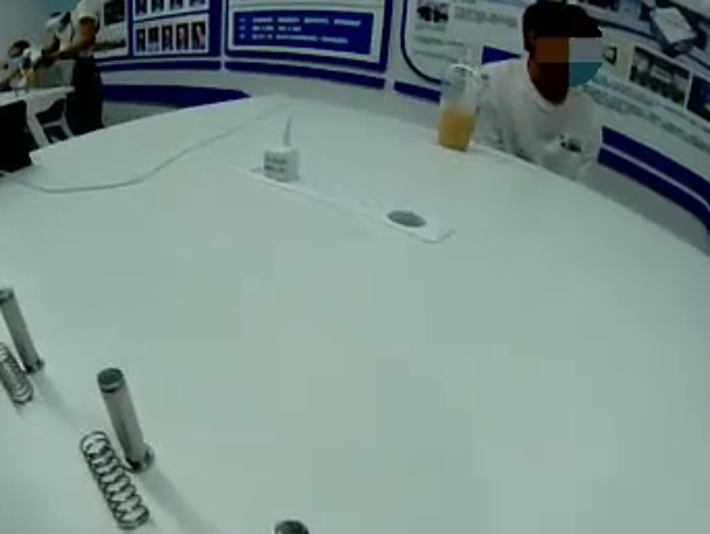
**The surface at (503, 381) — depth (inches)? No need to be exact.**
11 inches.

**Say which is more distant from the camera: the surface at (23, 532) or the surface at (173, 55).**
The surface at (173, 55).

**Estimate the true distance between the surface at (441, 219) and the surface at (173, 55). Measure in inches. No need to be exact.**
128 inches.

**The surface at (192, 422) is how far from the camera (inches)? No need to be exact.**
8 inches.

